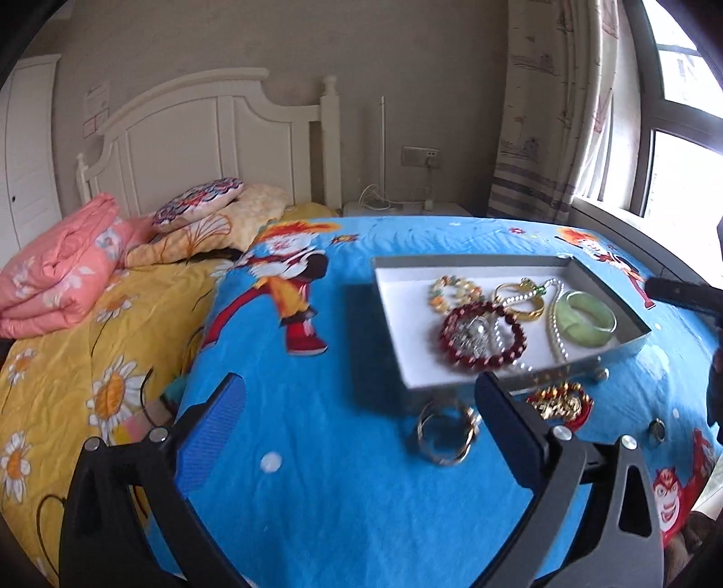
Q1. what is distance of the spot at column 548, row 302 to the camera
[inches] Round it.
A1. 11 in

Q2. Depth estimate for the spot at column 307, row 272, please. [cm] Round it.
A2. 33 cm

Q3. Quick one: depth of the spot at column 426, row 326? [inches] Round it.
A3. 9 in

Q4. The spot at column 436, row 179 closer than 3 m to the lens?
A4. yep

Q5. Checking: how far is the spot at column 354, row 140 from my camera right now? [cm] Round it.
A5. 102 cm

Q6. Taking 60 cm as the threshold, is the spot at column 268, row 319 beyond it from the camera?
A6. nope

